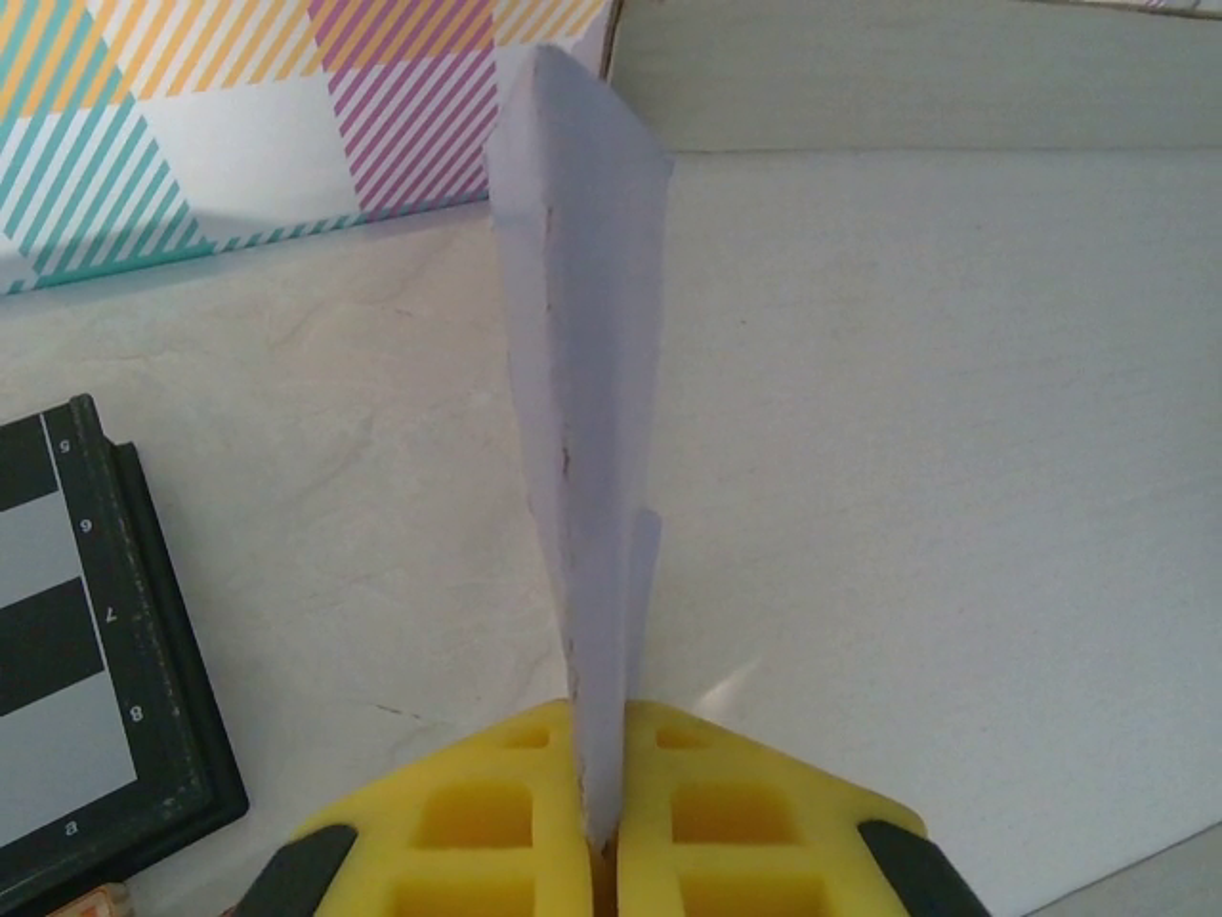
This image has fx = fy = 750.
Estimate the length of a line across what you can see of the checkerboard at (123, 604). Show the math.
Actual size ≈ 17.9 cm
Edge pixels: (123, 446), (123, 877)
Size in pixels = 877 - 446 = 431 px
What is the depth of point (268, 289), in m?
0.40
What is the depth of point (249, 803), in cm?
27.8
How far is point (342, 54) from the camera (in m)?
0.37
